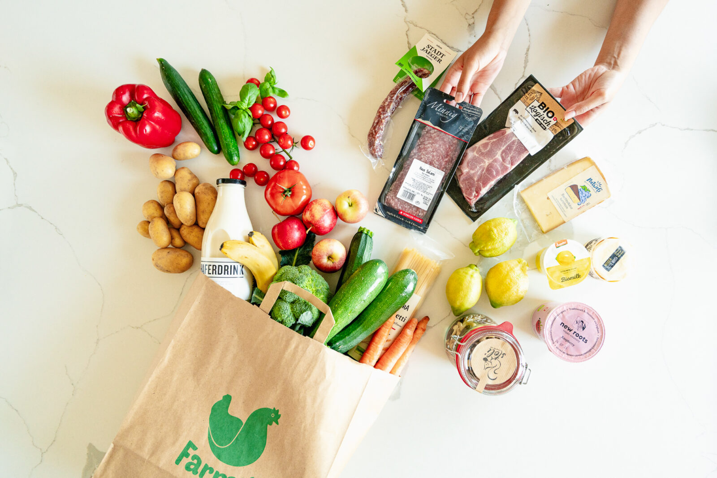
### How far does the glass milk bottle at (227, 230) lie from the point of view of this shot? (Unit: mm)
Roughly 677 mm from the viewpoint.

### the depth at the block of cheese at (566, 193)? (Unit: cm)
The depth is 73.1 cm.

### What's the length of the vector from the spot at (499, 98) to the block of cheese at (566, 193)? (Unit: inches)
Somewhere around 8.0 in.

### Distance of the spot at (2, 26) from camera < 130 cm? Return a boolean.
true

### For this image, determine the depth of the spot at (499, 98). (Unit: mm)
Roughly 748 mm from the viewpoint.

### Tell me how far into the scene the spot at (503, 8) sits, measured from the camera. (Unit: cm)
That's 70.5 cm.

